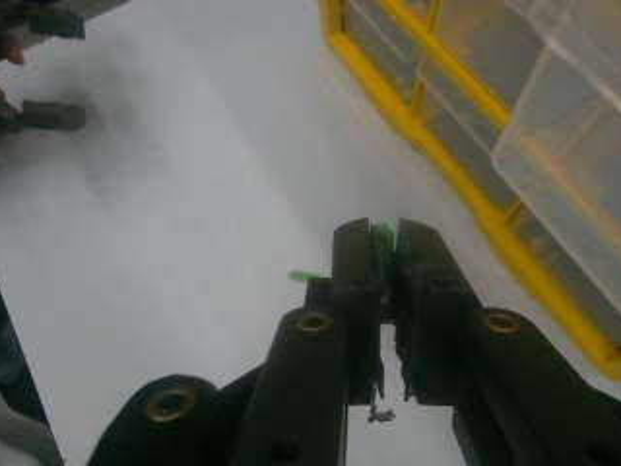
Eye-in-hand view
**Question:** From the camera, how far is the surface at (156, 210)? Measure in cm. Just the number.
**Answer:** 39.2

**Question:** Can you see whether the surface at (146, 313) or the surface at (8, 175) is farther from the camera?
**Answer:** surface at (8, 175)

**Question:** dist the surface at (142, 329) to the surface at (123, 171)? Measure in cm. Just the number.
**Answer:** 15.3

